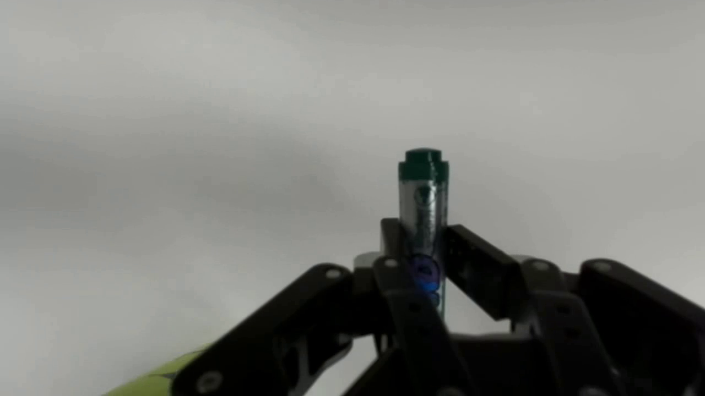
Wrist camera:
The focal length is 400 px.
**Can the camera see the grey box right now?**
No.

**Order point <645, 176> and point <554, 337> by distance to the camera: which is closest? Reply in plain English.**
It looks like point <554, 337> is nearer.

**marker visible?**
Yes.

